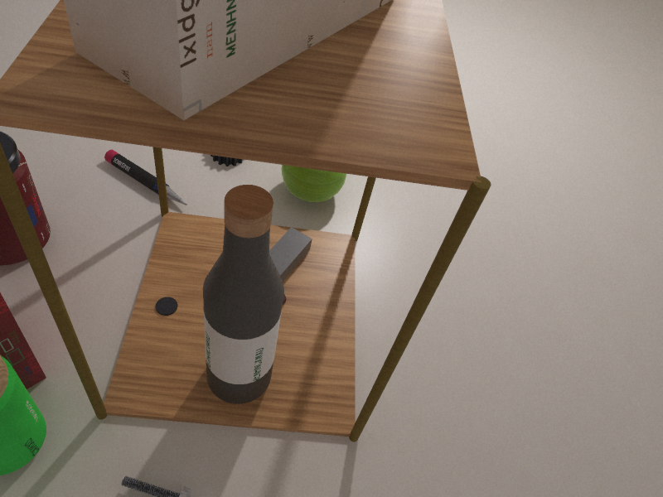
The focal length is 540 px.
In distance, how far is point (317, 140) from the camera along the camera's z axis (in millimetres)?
251

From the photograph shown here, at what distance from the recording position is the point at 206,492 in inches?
17.44

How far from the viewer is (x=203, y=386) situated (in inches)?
19.45

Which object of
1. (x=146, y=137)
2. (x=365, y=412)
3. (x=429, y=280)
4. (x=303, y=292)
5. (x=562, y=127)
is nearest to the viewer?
(x=146, y=137)

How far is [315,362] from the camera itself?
0.527 metres

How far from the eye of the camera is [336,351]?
1.767 ft

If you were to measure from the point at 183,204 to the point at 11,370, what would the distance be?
0.944ft

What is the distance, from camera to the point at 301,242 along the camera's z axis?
597mm

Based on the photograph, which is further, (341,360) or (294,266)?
(294,266)

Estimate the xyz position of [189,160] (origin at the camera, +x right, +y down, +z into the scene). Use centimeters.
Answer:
(-18.1, -11.3, 68.9)

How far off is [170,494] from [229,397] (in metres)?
0.090

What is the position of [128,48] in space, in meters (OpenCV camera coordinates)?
(-0.089, -0.088, 0.237)

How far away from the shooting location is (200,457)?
1.508ft

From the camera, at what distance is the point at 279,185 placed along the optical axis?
0.685 meters

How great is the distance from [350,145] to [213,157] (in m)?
0.472

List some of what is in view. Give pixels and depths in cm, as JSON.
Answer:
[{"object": "bottle", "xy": [243, 300], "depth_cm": 37.4}, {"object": "marker", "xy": [138, 174], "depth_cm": 64.0}, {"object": "bolt", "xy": [152, 488], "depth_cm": 42.7}, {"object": "coin", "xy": [166, 306], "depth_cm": 53.9}]

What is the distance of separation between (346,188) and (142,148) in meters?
0.264

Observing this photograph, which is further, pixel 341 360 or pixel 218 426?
pixel 341 360
